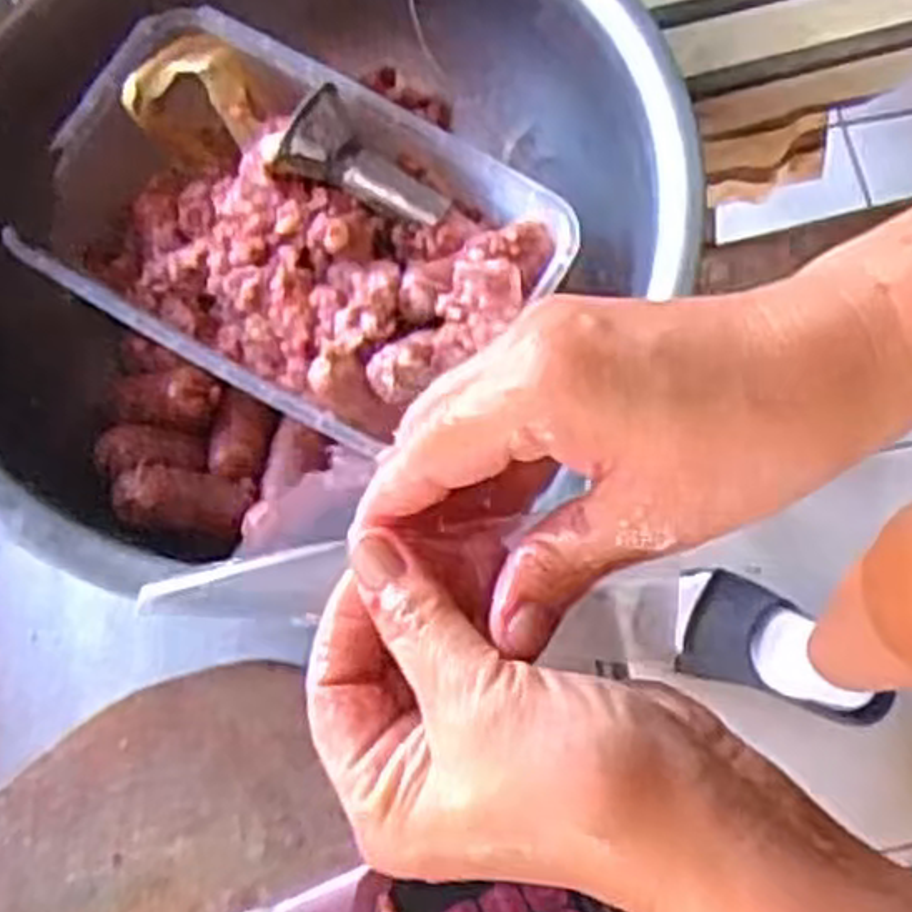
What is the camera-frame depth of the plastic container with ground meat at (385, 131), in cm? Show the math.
Opposite edges: (121, 44), (556, 291)
Actual size across the line of sight ≈ 25.5 cm
Size in pixels = √((556 − 121)² + (291 − 44)²) = 500 px
Focal length ≈ 1210 px
Distance = focal length × actual size ÷ size in pixels = 1210 × 25.5 ÷ 500 = 61.7 cm
